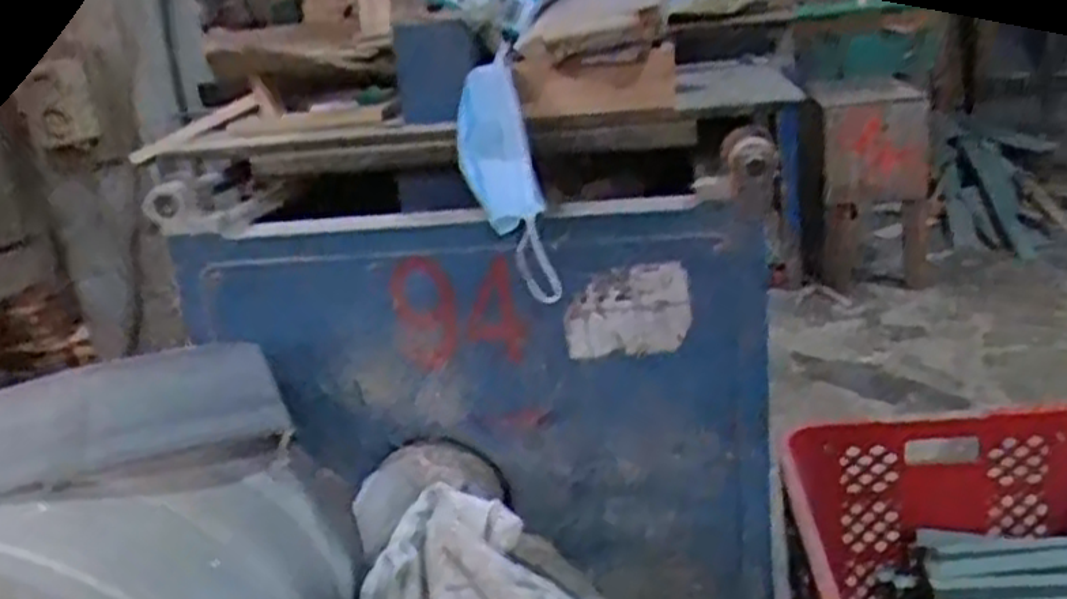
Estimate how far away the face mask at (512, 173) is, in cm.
75.7
